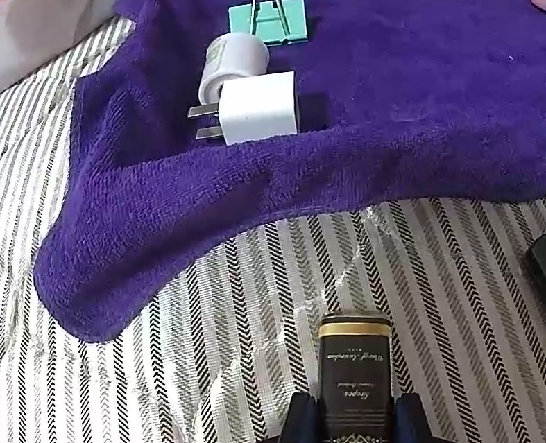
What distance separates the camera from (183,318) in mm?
143

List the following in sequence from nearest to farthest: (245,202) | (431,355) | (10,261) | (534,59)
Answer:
(431,355)
(245,202)
(10,261)
(534,59)

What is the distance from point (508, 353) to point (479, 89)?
13.1 cm

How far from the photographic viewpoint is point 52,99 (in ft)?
0.814

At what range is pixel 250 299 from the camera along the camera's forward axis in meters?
0.144

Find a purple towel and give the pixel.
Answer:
(430, 108)

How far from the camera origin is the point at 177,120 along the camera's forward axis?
177mm

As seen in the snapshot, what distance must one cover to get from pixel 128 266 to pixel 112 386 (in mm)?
42

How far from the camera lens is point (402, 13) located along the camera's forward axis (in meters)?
0.233

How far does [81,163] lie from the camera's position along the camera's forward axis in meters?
0.153

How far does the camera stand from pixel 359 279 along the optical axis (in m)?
0.142

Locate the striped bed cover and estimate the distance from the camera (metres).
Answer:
(152,406), 0.128 metres

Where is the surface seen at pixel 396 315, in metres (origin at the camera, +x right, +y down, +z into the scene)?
(0.040, 0.030, 0.132)

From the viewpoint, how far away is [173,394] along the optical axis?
0.129m

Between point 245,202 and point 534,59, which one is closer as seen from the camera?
point 245,202

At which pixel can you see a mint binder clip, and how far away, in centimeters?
(268, 18), 21.7 centimeters

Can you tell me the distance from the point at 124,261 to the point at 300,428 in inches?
3.16

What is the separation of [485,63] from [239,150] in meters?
0.152

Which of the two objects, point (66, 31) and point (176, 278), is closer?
point (176, 278)

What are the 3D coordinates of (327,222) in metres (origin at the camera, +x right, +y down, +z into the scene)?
(0.020, 0.000, 0.156)
